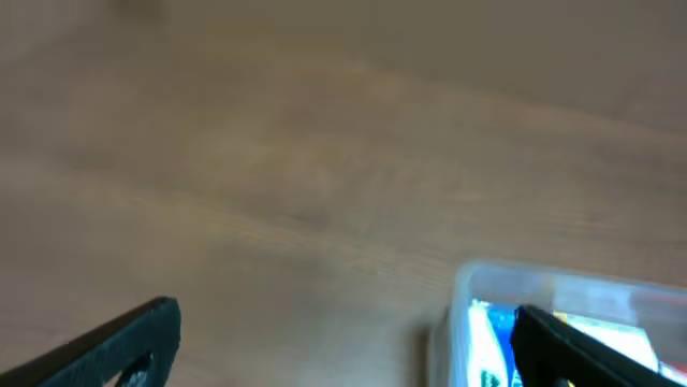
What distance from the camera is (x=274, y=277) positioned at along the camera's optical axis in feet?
1.122

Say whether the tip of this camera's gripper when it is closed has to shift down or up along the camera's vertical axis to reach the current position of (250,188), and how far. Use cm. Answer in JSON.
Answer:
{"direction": "up", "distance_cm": 4.1}

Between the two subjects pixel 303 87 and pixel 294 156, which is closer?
pixel 294 156

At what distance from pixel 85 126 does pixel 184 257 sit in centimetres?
24.8

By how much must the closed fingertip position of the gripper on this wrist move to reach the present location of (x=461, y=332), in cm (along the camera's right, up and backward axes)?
(8.7, -6.8, -16.1)

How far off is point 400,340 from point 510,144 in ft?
1.118

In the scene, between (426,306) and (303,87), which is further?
(303,87)

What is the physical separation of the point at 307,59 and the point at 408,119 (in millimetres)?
210

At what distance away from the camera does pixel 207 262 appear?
1.129 ft

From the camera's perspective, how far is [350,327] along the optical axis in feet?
1.051

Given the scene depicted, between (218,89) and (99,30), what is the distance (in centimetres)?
26.7

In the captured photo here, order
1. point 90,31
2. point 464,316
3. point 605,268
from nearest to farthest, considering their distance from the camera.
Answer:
point 464,316 < point 605,268 < point 90,31

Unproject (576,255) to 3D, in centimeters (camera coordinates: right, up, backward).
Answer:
(26.8, -7.0, -39.9)

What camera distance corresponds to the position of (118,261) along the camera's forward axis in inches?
13.16

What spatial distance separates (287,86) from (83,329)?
39.7 cm

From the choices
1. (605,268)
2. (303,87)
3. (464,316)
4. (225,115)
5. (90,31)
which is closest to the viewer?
(464,316)

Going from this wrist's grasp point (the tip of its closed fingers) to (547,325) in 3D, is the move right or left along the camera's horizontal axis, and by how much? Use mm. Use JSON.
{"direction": "right", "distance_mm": 49}

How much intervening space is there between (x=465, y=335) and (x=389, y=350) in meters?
0.077

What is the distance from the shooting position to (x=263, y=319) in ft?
1.036

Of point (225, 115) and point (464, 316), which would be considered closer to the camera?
point (464, 316)

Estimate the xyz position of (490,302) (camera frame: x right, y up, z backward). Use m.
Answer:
(0.128, -0.095, -0.307)

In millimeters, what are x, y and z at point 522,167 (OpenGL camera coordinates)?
(246, 39, -482)

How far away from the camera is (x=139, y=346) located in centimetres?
7.6

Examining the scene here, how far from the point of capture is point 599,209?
448 millimetres

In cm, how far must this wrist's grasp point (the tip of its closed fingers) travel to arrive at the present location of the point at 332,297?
25.0

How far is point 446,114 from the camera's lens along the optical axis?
1.765 feet

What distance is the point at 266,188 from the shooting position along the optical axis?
0.410 metres
